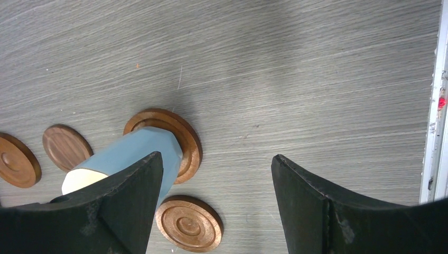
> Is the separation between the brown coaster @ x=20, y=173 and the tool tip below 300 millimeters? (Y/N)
N
